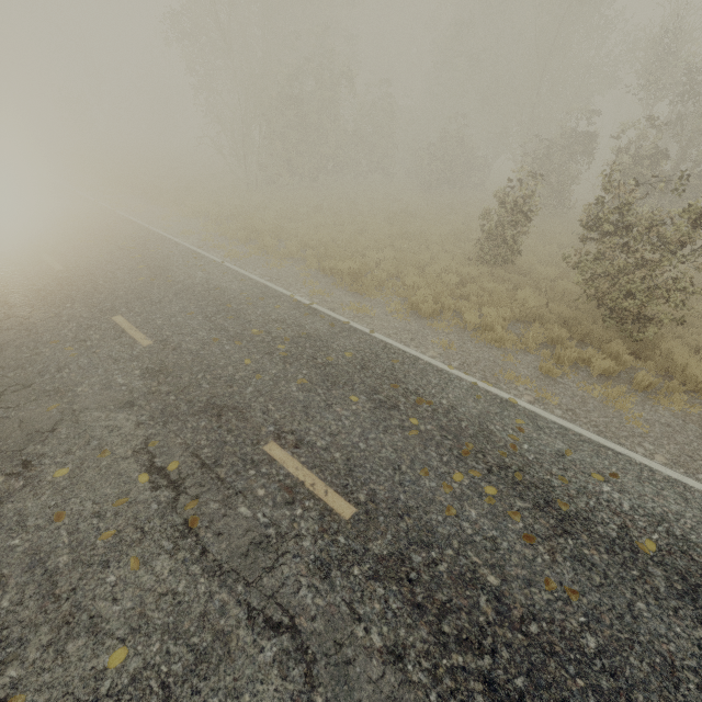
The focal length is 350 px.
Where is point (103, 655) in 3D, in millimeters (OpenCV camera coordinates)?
(-2045, 2517, 2902)

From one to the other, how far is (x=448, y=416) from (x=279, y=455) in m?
2.68

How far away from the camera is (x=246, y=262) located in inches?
441

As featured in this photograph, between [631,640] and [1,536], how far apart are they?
20.4 ft

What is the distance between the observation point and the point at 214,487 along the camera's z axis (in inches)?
165

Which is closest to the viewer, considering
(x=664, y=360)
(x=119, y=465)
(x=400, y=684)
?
(x=400, y=684)

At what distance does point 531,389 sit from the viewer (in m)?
6.65

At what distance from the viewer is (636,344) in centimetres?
804

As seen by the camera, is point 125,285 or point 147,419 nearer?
point 147,419

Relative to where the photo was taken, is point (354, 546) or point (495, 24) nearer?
point (354, 546)

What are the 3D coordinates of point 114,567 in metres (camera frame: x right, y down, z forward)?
(-2.32, 2.12, 3.44)

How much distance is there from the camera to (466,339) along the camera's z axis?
8070 mm

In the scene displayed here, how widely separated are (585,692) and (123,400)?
20.4ft

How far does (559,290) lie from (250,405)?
29.7 ft

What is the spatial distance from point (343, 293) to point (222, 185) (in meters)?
14.0

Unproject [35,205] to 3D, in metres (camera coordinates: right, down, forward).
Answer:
(-12.77, -5.88, 14.21)

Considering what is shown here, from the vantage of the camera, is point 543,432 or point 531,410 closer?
point 543,432

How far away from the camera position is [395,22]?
33000mm

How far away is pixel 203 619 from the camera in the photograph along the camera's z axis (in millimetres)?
3129

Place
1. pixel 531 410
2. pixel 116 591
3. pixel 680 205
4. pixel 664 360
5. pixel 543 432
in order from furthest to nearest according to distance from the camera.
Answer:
1. pixel 680 205
2. pixel 664 360
3. pixel 531 410
4. pixel 543 432
5. pixel 116 591

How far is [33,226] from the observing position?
1194 centimetres

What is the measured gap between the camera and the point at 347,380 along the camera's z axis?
6129mm

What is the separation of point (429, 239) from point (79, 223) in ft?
42.3
